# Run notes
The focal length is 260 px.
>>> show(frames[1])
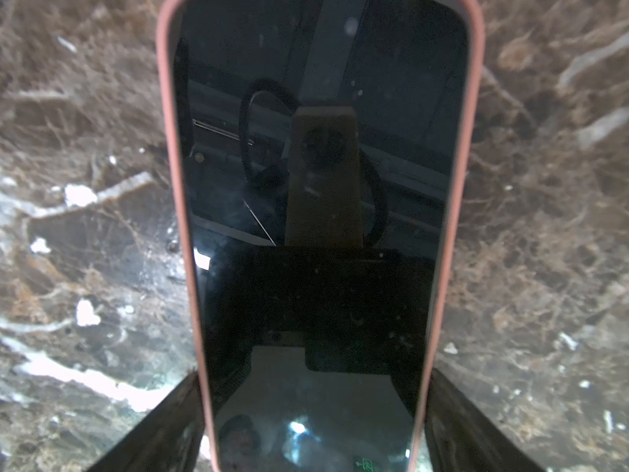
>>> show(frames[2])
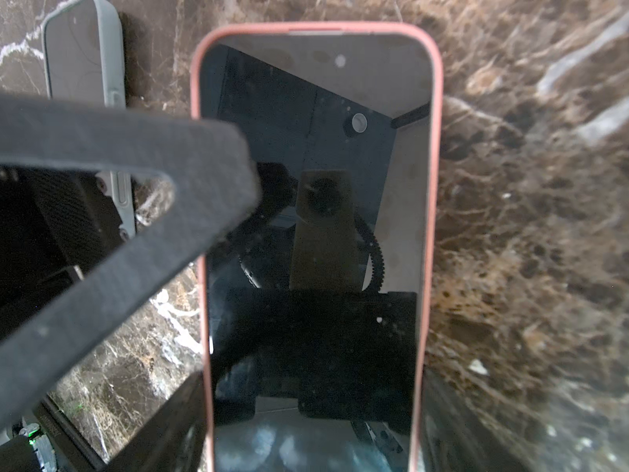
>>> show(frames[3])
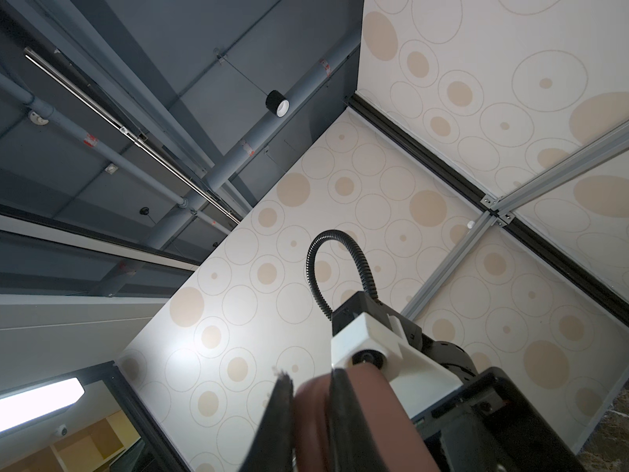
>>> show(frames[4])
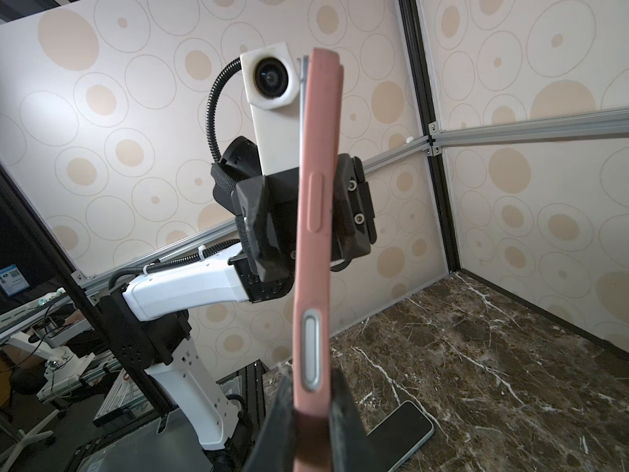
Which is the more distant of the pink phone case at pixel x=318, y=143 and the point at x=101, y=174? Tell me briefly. That would be the point at x=101, y=174.
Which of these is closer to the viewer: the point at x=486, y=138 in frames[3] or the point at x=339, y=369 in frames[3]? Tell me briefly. Looks like the point at x=339, y=369 in frames[3].
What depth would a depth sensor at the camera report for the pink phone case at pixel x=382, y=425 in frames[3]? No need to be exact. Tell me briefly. Roughly 12 cm.
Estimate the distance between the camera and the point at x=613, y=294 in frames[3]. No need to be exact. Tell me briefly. That's 65 cm.
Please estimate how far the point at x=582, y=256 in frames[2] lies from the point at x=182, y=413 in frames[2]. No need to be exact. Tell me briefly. Around 12 cm.
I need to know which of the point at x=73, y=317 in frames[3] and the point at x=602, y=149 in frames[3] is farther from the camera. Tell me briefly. My answer is the point at x=73, y=317 in frames[3].
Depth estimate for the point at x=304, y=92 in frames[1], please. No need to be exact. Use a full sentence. The camera is 7 cm from the point at x=304, y=92 in frames[1].
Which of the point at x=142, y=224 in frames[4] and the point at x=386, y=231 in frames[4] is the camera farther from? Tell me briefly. The point at x=386, y=231 in frames[4] sits farther back.
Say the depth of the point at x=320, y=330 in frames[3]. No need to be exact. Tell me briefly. Maybe 72 cm.
